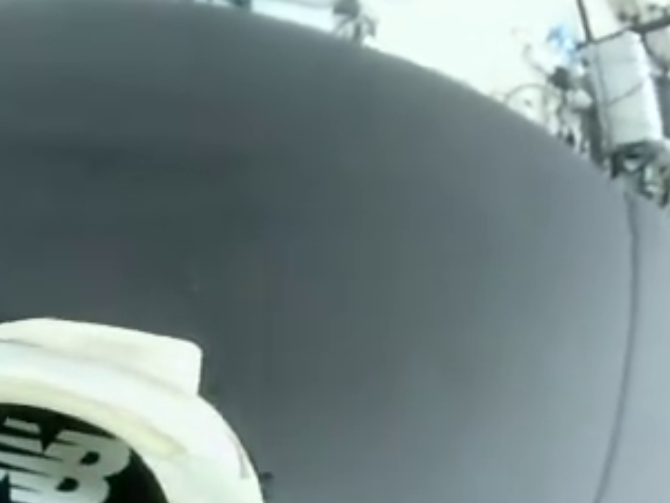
Prompt: Can you tell if the point at 555,54 is more than 700 millimeters away from the camera?
Response: Yes

Prompt: How far is the point at 23,257 to the point at 121,81 in mm?
Response: 85

Prompt: So how far away from us is the point at 577,479 in this picture in mm?
Response: 299

Prompt: how far apart the point at 196,156 and the point at 555,54
(Unit: mm)
Response: 1795

Prompt: Find the depth of the point at 237,127. (Unit: mm)
Response: 198

Prompt: the point at 121,81 vs the point at 23,257, which is further away
Response: point at 121,81

Prompt: Which one is farther, camera-wise: the point at 521,270 or the point at 196,156?
Response: point at 521,270

Prompt: What distance separates the point at 577,479 from the point at 521,270 in mm?
Response: 175

